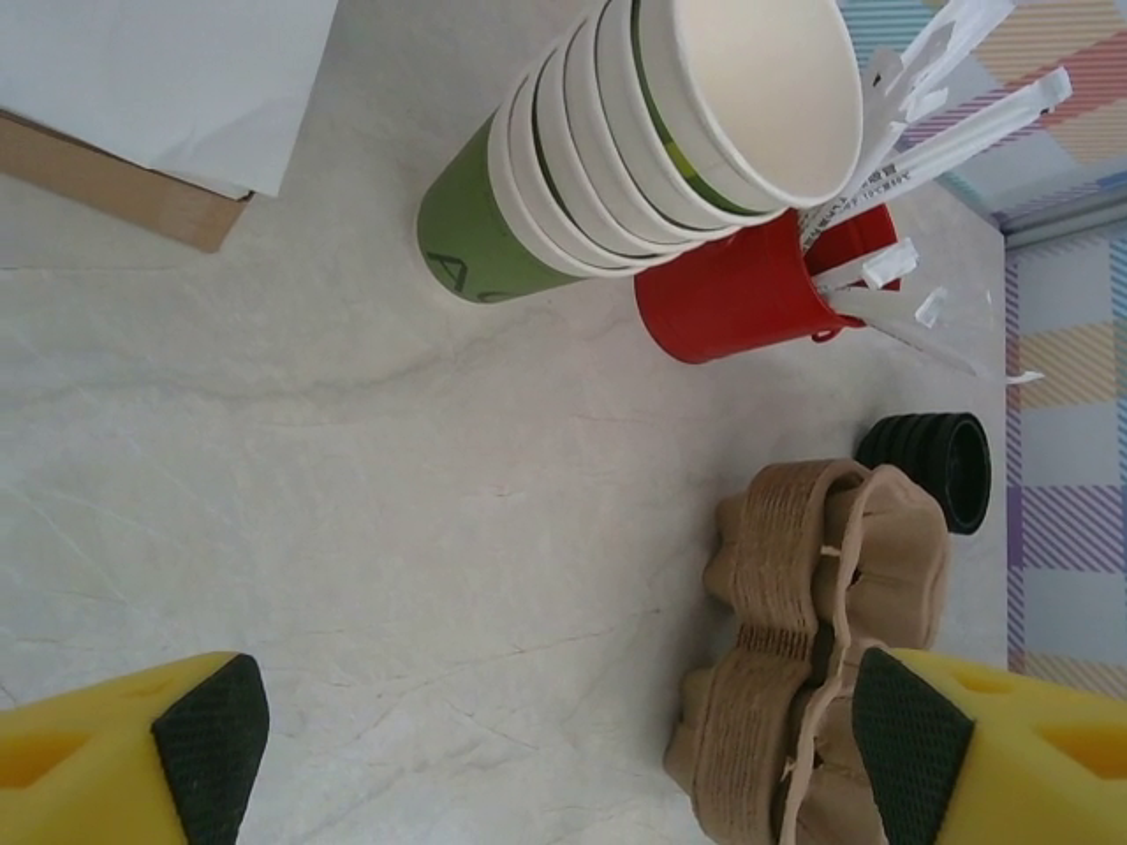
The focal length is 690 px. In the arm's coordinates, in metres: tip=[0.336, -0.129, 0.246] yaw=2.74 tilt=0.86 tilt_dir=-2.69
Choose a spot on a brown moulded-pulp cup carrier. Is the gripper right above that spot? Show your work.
Brown moulded-pulp cup carrier: at (800, 652)
Spot straight below the gripper: (208, 585)
Error right in the image ≈ 0.257 m
Error up in the image ≈ -0.041 m
Image right, in the arm's axes = (cos(yaw), sin(yaw)) = (cos(2.74), sin(2.74)) = (-0.920, 0.391)
Image up, in the arm's axes = (-sin(yaw), cos(yaw)) = (-0.391, -0.920)
Move = error right * image right + error up * image up = 0.257 * (-0.920, 0.391) + (-0.041) * (-0.391, -0.920) = (-0.220, 0.138) m
Target = tip + move = (0.336, -0.129) + (-0.220, 0.138) = (0.116, 0.009) m
Distance to move = sqrt((-0.220)^2 + 0.138^2) = 0.260 m
Lined up (within 0.02 m)? 0.260 >= 0.02, so no
